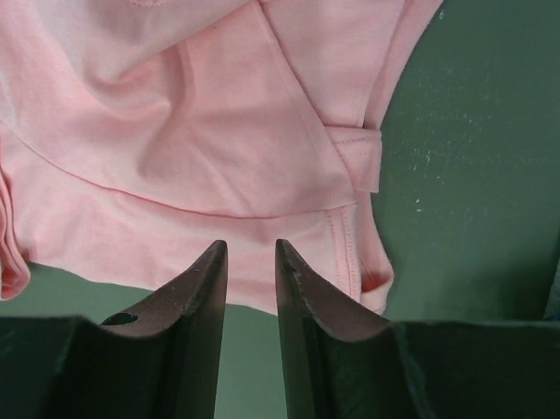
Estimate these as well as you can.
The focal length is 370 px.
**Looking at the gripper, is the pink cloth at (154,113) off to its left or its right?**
Left

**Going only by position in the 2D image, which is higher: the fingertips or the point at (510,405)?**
The fingertips

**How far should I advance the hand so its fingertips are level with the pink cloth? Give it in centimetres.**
Roughly 6.1 centimetres

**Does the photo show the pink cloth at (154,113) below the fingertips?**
No

